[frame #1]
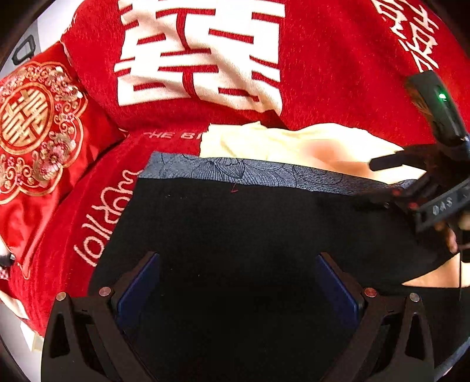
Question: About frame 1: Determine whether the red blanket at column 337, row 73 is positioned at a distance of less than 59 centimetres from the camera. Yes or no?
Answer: Yes

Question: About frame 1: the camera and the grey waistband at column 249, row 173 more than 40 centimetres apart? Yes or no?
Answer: No

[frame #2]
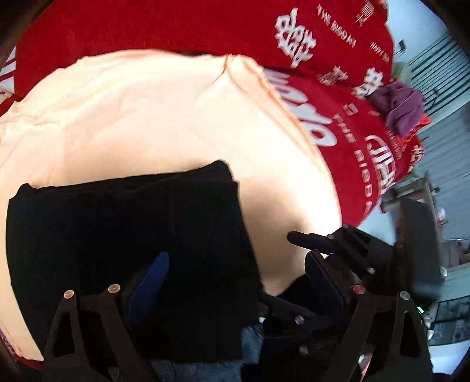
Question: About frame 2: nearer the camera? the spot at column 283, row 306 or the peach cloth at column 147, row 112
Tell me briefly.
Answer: The spot at column 283, row 306.

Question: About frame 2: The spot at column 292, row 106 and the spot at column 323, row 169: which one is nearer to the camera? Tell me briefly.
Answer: It's the spot at column 323, row 169.

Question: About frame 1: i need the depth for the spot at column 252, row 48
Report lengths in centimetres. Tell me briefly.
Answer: Roughly 22.8 centimetres from the viewpoint.

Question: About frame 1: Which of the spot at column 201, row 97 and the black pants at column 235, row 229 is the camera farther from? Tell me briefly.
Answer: The spot at column 201, row 97 is farther.

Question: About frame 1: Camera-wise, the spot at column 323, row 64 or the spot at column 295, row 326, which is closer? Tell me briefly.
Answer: The spot at column 295, row 326, it seems.

